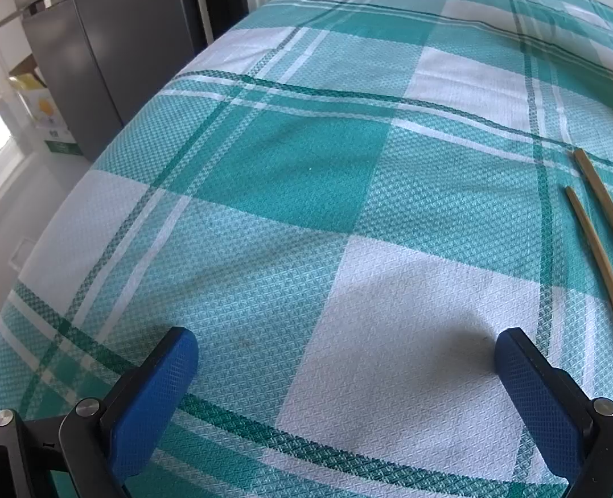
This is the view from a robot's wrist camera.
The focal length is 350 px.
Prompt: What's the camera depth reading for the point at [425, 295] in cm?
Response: 11.7 cm

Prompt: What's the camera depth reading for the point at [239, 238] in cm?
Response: 13.7 cm

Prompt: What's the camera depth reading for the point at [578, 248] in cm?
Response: 11.7 cm

